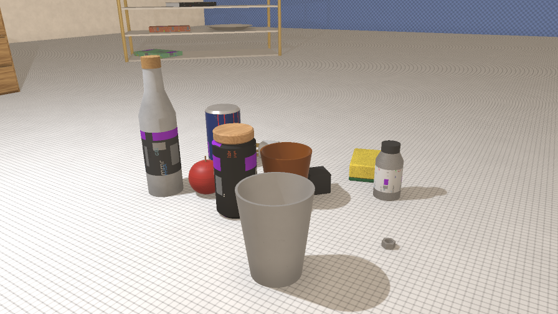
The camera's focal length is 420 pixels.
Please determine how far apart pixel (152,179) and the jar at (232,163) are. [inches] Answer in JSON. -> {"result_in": 7.1}
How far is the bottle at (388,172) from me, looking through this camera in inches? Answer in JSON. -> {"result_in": 26.3}
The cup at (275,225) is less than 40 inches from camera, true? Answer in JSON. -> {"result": true}
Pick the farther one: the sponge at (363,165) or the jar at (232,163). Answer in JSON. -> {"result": "sponge"}
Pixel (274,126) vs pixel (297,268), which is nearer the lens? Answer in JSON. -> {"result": "pixel (297,268)"}
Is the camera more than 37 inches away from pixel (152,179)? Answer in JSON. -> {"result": false}
